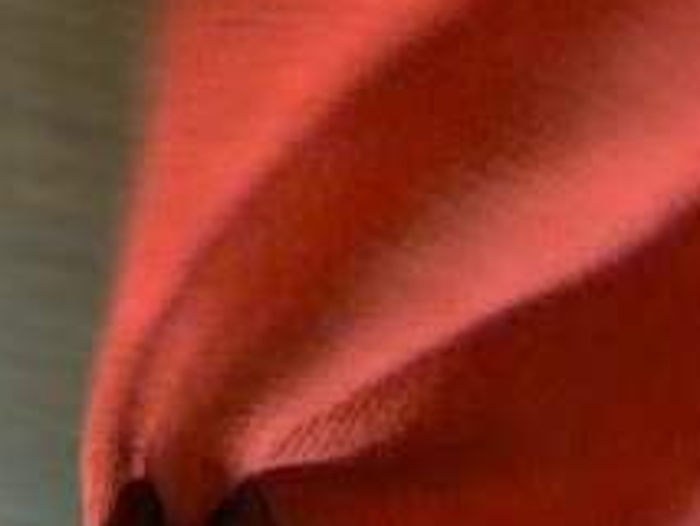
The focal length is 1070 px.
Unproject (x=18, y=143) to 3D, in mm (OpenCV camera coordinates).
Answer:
(-28, -10, 87)

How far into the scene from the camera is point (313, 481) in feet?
0.34

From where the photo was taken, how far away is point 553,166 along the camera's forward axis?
9.9 cm

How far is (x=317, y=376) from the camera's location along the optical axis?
0.10 meters

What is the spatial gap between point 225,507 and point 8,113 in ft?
0.12

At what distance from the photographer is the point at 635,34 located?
9.6 centimetres

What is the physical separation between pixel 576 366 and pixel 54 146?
5.4 cm

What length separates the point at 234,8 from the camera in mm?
88

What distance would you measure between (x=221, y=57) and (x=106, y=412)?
3.4cm

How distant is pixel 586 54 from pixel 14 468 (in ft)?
0.21

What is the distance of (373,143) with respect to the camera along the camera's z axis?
0.310ft

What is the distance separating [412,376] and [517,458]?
0.047ft

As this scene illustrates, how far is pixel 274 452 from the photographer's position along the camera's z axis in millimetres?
99

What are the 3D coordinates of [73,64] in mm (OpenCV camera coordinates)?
(-23, -16, 85)

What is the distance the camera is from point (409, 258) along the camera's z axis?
0.316ft

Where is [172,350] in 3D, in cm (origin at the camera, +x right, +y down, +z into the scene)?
(-1.6, 0.8, 9.5)

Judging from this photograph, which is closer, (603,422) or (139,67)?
(139,67)

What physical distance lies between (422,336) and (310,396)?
0.01m

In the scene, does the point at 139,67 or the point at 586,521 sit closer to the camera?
the point at 139,67

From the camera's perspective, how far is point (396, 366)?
0.10 metres
